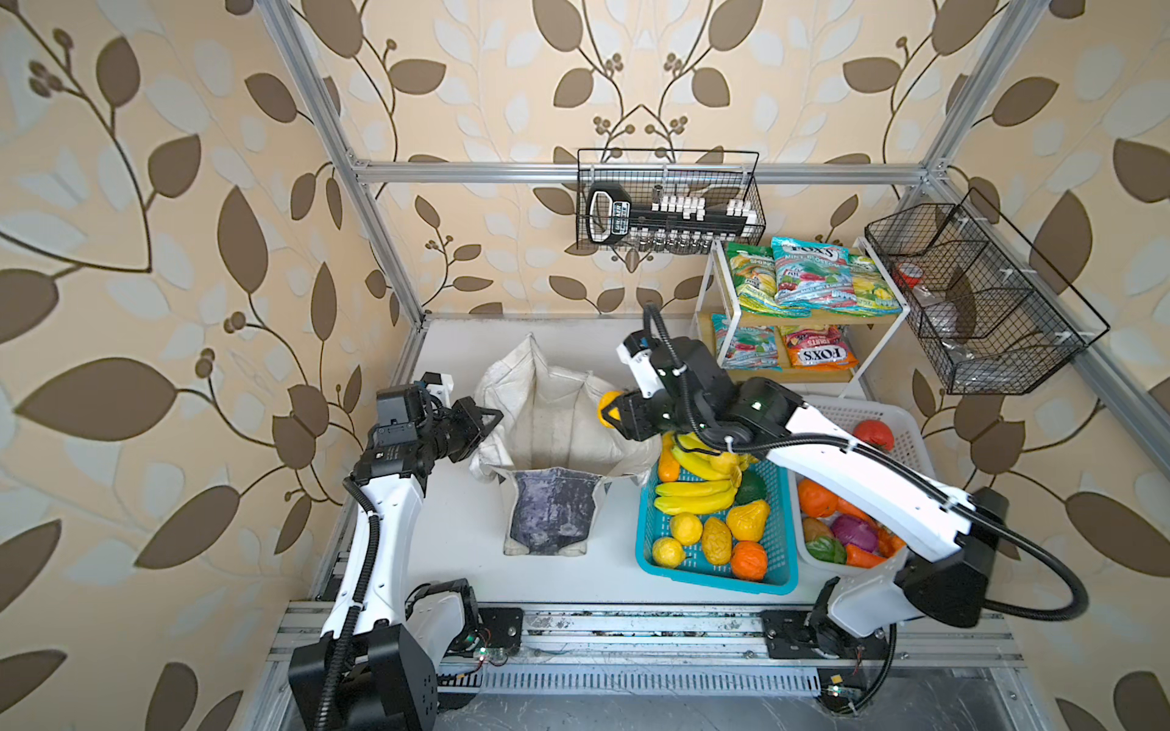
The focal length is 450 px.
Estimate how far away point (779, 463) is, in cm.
48.9
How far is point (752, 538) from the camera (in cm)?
81.5
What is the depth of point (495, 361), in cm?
79.6
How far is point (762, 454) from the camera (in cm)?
49.9
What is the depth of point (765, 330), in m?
0.952
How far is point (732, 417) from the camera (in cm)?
49.0
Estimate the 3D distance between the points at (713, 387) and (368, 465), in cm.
43.0
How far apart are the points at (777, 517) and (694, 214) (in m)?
0.573
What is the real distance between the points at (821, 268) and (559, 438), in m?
0.617
